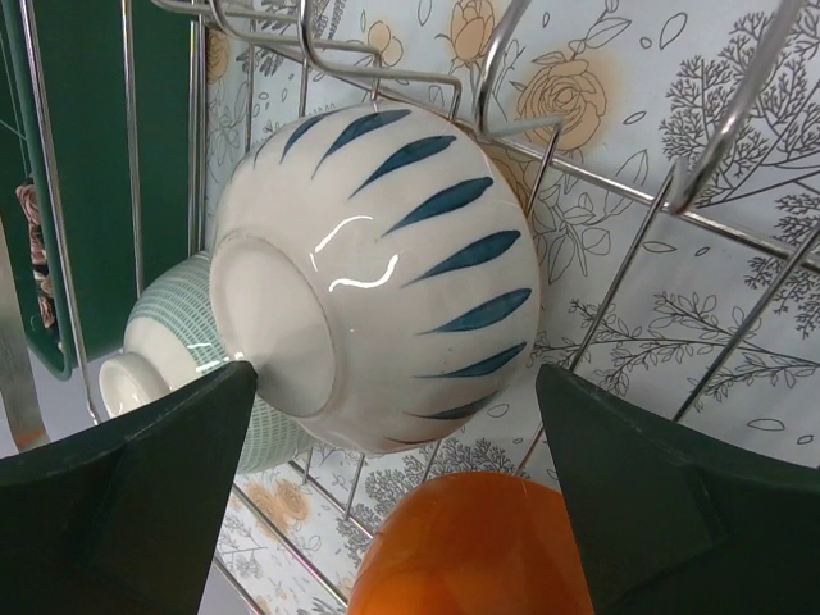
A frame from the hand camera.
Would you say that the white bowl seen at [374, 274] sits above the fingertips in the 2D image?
Yes.

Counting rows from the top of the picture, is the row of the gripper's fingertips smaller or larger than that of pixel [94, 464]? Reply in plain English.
The row number is smaller for the gripper's fingertips.

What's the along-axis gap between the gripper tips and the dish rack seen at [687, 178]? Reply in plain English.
Close to 0.033 metres.

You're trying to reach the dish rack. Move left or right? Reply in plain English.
Going by the photo, right.

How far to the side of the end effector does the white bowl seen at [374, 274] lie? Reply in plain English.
Probably 0.004 metres to the left.

